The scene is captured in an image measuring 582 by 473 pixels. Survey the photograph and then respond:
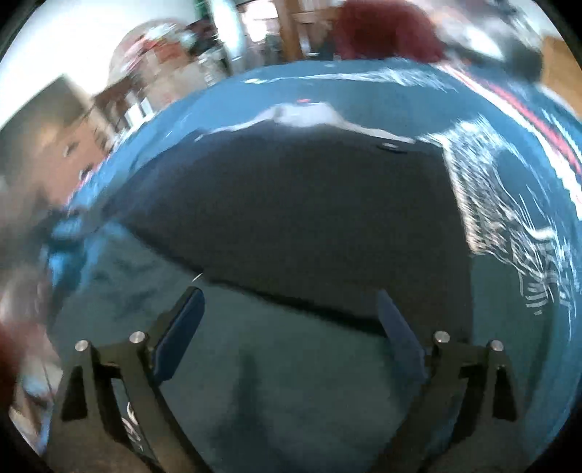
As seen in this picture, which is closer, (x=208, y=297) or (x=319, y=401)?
(x=319, y=401)

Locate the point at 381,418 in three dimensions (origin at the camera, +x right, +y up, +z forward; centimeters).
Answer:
(6.2, -12.1, 10.2)

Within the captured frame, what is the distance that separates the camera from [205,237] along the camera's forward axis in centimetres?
21.9

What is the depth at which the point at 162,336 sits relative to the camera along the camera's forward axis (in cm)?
6.7

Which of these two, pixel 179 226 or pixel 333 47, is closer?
pixel 179 226

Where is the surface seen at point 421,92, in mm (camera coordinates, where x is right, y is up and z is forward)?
(359, 388, 436)

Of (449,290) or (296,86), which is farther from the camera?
(296,86)

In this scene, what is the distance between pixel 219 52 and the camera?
1.58 metres

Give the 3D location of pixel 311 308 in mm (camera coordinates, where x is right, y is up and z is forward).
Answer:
(17, -54, 159)

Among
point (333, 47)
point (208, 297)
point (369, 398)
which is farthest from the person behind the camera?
point (333, 47)

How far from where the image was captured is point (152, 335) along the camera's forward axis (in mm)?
66

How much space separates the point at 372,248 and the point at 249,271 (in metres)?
0.11

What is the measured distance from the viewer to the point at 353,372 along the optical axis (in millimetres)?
126

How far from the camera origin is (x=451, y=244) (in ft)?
0.54

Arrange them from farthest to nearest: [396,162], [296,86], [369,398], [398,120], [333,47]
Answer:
[333,47] → [296,86] → [398,120] → [396,162] → [369,398]

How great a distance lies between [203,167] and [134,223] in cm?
13.0

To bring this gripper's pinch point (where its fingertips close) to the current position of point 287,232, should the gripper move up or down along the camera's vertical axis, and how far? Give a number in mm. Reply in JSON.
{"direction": "up", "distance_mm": 40}

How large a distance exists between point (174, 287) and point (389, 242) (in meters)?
0.20

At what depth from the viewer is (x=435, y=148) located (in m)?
0.26

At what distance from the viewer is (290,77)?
67.3 cm

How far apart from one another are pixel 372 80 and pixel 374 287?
0.67m

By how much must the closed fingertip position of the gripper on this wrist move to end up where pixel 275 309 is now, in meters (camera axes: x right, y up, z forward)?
(-0.011, -0.019, 0.034)

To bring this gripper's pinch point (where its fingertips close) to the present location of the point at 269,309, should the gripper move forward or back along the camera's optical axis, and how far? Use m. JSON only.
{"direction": "forward", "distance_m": 0.035}

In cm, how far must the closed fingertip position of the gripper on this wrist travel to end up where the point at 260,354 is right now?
5.5

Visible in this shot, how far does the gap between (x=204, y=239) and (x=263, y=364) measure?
5.34 inches

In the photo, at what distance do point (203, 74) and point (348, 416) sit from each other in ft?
7.12

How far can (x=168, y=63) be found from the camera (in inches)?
44.65
